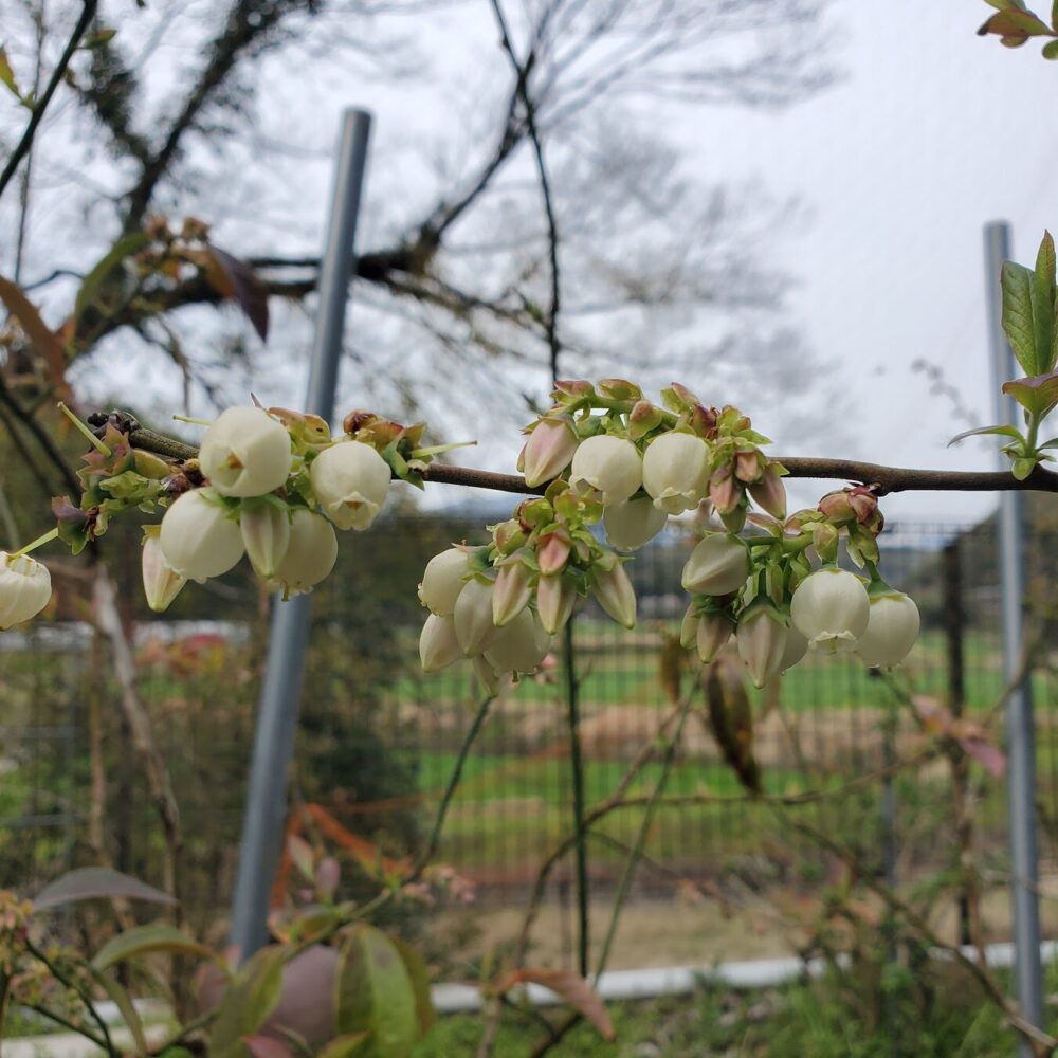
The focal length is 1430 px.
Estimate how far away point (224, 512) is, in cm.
25.4
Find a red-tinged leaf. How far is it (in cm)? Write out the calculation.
Pixel: (97, 888)
Edge pixels: (37, 894), (167, 893)
Apparent size = √((167 − 37)² + (894 − 893)²) = 130 px
Actual size ≈ 4.0 cm
Depth = focal length × actual size / apparent size = 1430 × 4.0 / 130 = 44.0 cm
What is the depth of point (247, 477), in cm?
24.8
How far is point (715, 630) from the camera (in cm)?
26.7
